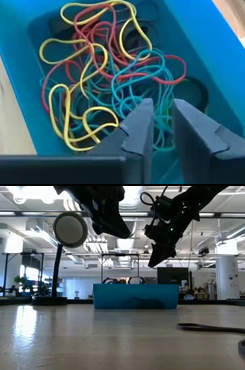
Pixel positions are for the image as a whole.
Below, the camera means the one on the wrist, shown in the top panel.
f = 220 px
the blue bin seen at (3, 26) lateral displacement from the jaws: 145 millimeters to the left
the blue bin seen at (3, 26) depth along approach from fingertips: 115 millimeters
hand-cam up/down offset from the gripper axis to the blue bin seen at (3, 26): 23 millimeters up
